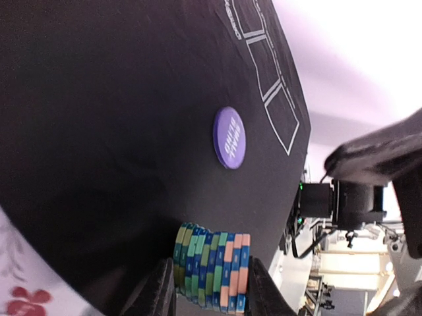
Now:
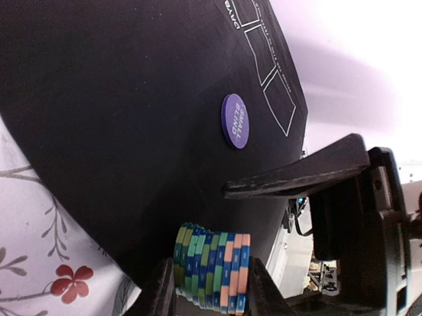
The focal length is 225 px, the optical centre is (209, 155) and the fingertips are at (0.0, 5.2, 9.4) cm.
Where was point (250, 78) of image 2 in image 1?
[250, 91]
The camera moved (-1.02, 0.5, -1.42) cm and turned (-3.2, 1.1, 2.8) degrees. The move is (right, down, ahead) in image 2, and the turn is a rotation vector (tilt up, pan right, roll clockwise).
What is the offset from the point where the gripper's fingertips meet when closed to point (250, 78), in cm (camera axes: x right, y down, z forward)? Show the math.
In image 1: (250, 91)
Lens distortion: small
Without the rotation = (250, 91) rotated by (3.2, -1.1, -2.8) degrees = (243, 76)
Shift in x = 243 − 250 = -7 px, too small to triangulate
Estimated depth ≈ 22.7 cm
Right of the camera ≈ 4.4 cm
Down from the camera ≈ -8.2 cm
Offset = (right, down, depth) − fingertips = (4.4, -8.2, 22.7) − (0.0, 5.2, 9.4) = (4.4, -13.4, 13.3) cm
Between the fingers? no
